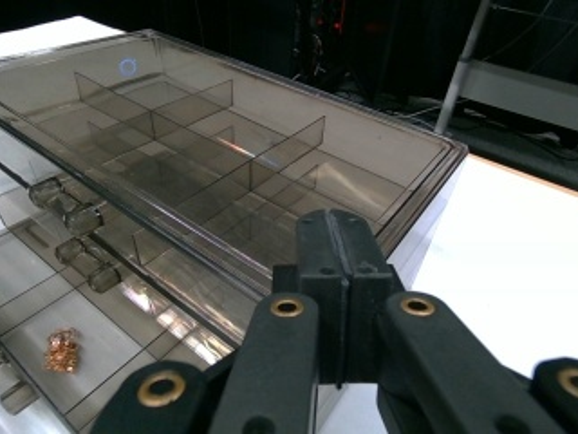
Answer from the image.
Depth to the box lid @ x=210, y=116, please. Measure in centimeters.
Answer: 24.8
Depth to pixel x=123, y=266, please. Measure in centimeters.
Answer: 16.2
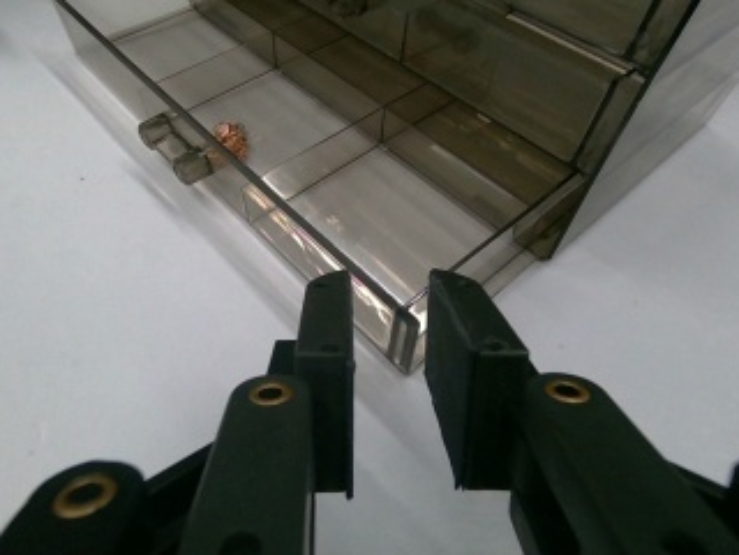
Depth to pixel x=684, y=304, please. Measure in centimeters.
Answer: 17.4
Depth to pixel x=21, y=415, please. Measure in centimeters.
Answer: 13.4
